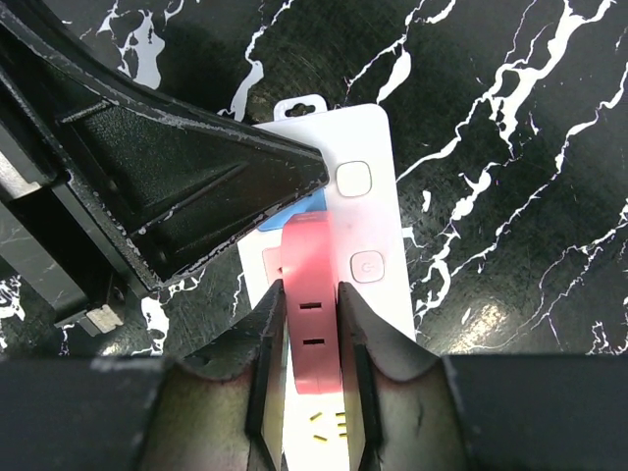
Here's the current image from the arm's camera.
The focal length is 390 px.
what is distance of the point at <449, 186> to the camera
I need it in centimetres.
Approximately 19.8 cm
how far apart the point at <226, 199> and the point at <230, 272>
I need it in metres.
Approximately 0.082 m
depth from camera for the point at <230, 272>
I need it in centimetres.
Approximately 21.8 cm
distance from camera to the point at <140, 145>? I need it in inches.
Approximately 4.9 in
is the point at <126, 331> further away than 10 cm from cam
Yes
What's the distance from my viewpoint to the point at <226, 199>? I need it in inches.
Approximately 5.7 in
